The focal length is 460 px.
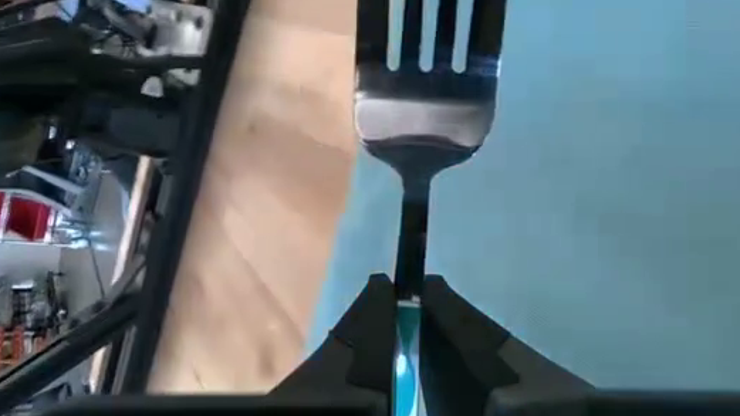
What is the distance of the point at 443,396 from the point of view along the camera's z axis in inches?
2.90

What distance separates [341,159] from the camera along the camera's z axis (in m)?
0.203

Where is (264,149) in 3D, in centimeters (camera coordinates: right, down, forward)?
(-6.0, -3.3, 26.2)

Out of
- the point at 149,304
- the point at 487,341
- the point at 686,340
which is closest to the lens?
the point at 487,341

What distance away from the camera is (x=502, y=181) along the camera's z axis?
0.452 ft

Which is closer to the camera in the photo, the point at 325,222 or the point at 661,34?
the point at 661,34

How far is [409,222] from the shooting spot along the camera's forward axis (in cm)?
9.4

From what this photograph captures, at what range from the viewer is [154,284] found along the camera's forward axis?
361 millimetres

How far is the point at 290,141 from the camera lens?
0.240m

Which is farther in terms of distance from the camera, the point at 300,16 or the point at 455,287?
the point at 300,16

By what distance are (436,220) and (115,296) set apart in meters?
0.340

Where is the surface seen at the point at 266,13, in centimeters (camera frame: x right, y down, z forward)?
(-6.4, -11.9, 28.1)

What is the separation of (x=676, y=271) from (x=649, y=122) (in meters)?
0.036

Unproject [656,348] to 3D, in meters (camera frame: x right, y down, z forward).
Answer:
(0.063, 0.031, 0.098)

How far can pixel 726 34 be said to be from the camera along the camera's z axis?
0.099 meters

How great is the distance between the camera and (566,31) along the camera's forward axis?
0.419 feet

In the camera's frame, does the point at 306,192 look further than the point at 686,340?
Yes

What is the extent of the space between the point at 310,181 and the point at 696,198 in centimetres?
15.8

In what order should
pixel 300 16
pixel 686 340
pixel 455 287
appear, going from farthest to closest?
pixel 300 16
pixel 455 287
pixel 686 340

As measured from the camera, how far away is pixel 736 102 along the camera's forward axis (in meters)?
0.096

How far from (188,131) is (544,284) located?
0.287 metres

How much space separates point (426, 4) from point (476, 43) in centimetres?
1.1

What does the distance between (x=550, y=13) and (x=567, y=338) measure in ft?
0.297
